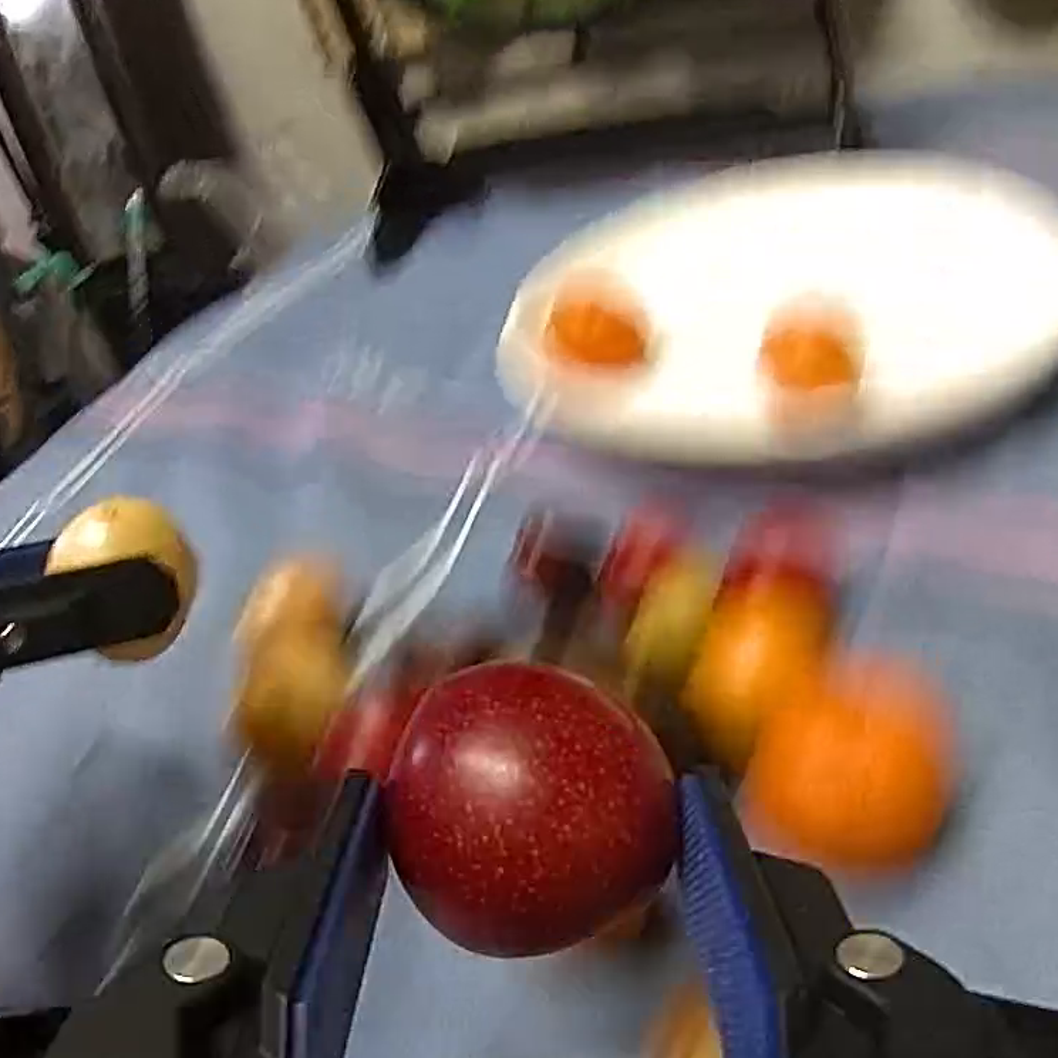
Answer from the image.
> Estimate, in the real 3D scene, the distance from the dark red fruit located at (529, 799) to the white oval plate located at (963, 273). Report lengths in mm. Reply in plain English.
The real-world distance between the dark red fruit located at (529, 799) and the white oval plate located at (963, 273) is approximately 346 millimetres.
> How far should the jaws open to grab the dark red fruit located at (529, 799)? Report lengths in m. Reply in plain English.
A grasp on the dark red fruit located at (529, 799) requires a jaw opening of about 0.038 metres.
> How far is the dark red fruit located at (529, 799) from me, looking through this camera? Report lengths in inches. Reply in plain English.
Relative to the camera, the dark red fruit located at (529, 799) sits at a depth of 4.1 inches.
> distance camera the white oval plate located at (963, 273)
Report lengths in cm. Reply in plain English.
The camera is separated from the white oval plate located at (963, 273) by 34.3 centimetres.
